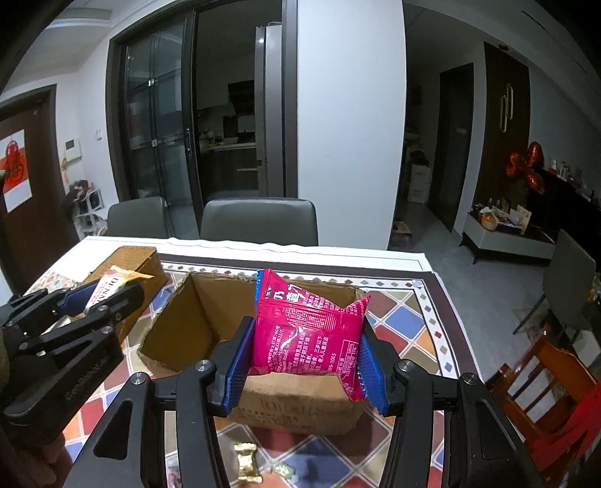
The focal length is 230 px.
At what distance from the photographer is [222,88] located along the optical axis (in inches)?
103.66

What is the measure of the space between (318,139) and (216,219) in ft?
2.582

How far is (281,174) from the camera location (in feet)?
4.558

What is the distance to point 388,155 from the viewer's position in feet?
3.782

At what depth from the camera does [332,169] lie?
124.0 cm

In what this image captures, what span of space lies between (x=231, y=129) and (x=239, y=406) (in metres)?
3.896

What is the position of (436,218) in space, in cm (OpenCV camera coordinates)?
(179.8, -54.7, 275.4)

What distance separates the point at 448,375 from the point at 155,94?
2089 millimetres

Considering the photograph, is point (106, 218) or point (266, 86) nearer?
point (266, 86)

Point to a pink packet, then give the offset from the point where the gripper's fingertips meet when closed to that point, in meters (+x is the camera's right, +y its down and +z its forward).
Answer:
(308, 334), offset (0.001, -0.005, -0.037)

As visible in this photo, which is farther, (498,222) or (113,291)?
(498,222)

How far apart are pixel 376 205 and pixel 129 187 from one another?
1.992 m

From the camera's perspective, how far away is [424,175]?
9.631ft

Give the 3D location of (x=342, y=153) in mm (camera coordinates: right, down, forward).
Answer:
(212, -584, 1183)

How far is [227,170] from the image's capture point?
3202 millimetres

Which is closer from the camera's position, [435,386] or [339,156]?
[435,386]

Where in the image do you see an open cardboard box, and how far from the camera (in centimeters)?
(188, 319), 28.6 centimeters

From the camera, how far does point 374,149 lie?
114.4 centimetres

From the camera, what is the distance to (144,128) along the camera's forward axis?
4.117 feet
